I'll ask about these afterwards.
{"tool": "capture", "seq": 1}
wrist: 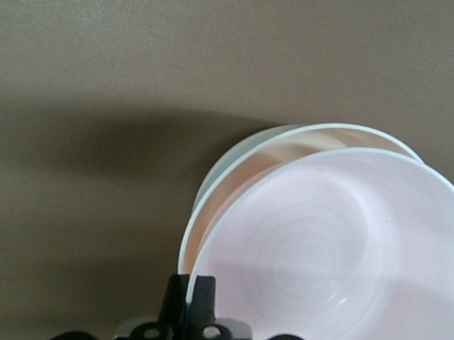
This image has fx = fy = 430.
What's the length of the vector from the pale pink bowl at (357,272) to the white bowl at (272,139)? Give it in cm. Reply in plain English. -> Roughly 7.5 centimeters in a straight line.
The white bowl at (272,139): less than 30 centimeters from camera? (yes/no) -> Yes.
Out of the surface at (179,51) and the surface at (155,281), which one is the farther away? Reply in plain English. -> The surface at (155,281) is further away.
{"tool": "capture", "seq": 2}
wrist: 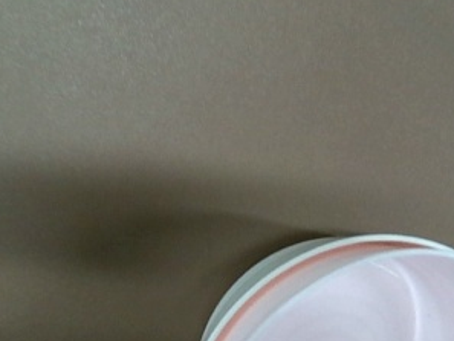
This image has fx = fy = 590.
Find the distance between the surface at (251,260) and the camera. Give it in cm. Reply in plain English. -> 21.4 centimeters or so.
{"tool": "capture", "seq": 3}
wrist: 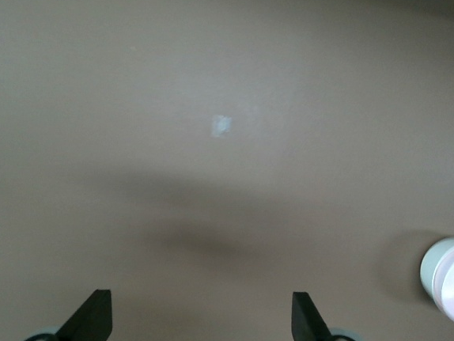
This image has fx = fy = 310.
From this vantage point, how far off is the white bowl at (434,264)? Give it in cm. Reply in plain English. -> Roughly 43.9 centimeters from the viewpoint.
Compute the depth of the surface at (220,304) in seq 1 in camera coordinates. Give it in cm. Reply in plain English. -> The camera is 19.0 centimeters from the surface at (220,304) in seq 1.
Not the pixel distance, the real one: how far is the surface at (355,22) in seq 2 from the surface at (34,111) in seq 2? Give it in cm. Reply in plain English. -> That's roughly 11.3 centimeters.
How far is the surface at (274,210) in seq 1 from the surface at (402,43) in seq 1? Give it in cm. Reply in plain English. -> About 11.1 centimeters.
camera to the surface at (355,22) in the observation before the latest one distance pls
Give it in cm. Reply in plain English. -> Estimated at 21.1 centimeters.
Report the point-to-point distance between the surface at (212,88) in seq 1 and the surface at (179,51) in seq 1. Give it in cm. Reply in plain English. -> I get 2.3 centimeters.
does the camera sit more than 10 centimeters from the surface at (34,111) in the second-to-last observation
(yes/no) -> Yes.
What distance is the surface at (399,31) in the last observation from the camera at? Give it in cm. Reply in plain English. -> Close to 43.4 centimeters.
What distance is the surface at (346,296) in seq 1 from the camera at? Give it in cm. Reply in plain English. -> Approximately 20.6 centimeters.
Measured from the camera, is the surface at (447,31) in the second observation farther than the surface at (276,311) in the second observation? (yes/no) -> Yes.
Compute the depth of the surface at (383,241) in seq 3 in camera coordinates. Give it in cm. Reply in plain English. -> 47.0 centimeters.
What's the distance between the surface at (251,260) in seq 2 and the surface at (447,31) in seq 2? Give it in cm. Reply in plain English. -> About 11.0 centimeters, straight-line.
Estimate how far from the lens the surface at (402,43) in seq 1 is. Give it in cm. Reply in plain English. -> 21.6 centimeters.
